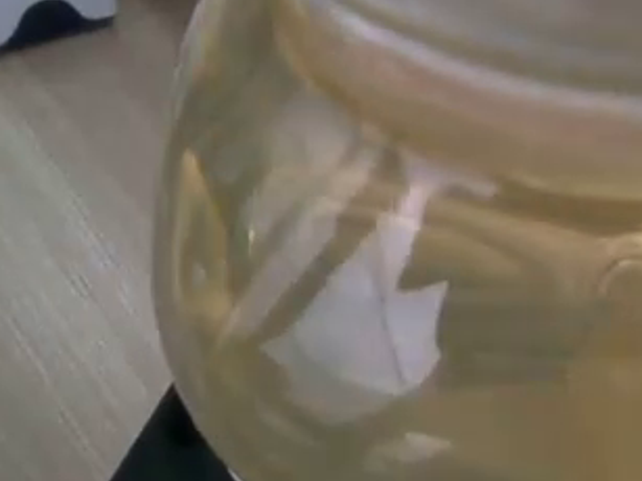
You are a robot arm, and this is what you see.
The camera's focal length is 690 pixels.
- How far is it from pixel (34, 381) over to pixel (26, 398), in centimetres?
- roughly 1.0 cm
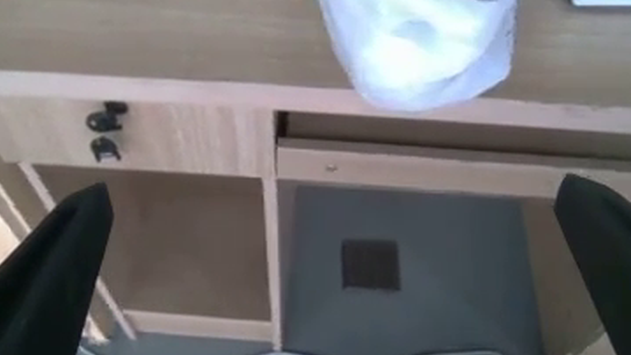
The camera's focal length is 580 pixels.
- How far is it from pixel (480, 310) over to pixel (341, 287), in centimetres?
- roughly 27.3 cm
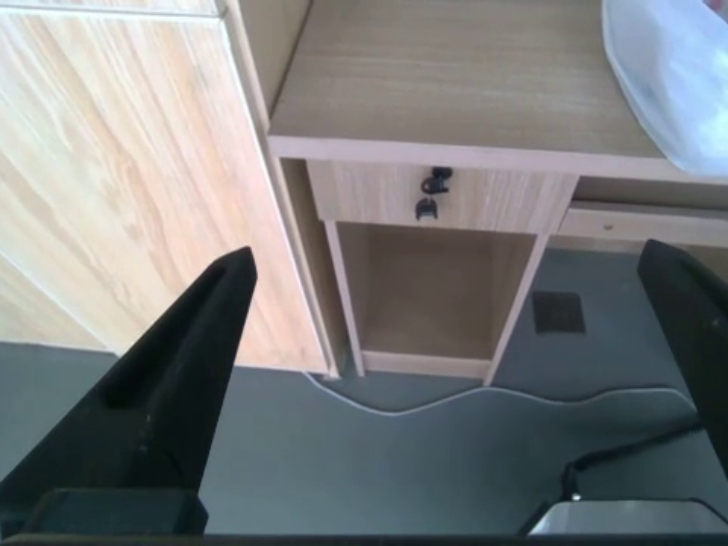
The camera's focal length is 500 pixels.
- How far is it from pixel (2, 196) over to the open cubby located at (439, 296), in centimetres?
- roughly 75.7 cm
